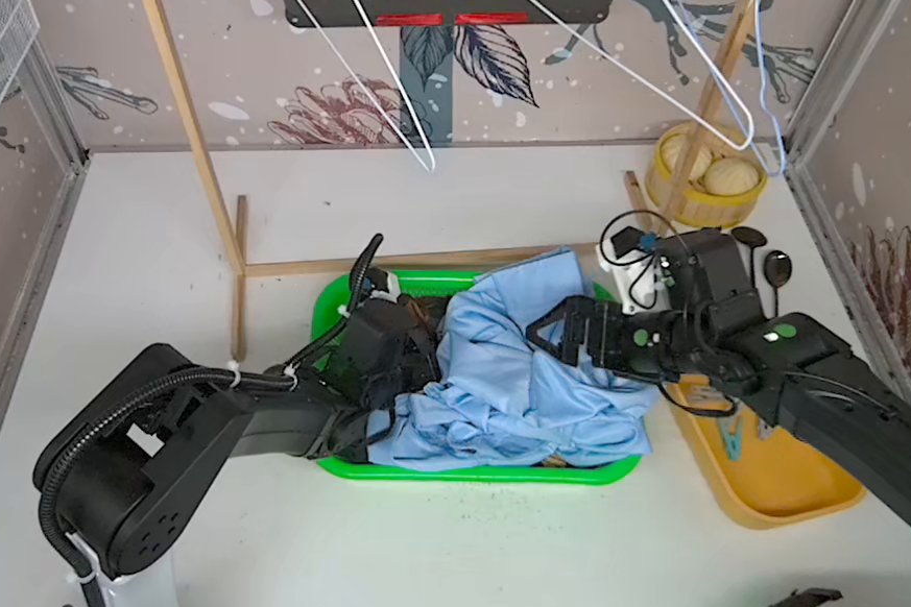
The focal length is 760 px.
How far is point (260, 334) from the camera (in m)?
1.018
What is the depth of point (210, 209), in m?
0.942
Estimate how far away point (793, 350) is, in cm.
58.9
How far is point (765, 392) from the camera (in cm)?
57.3
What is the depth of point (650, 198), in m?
1.166
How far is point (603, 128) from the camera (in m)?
1.270
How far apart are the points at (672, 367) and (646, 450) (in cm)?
15.8
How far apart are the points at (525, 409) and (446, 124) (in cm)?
59.6
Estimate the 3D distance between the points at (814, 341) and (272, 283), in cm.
69.7
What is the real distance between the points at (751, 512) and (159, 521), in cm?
62.9
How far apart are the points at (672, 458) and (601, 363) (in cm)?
28.8
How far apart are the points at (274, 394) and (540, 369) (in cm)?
34.6
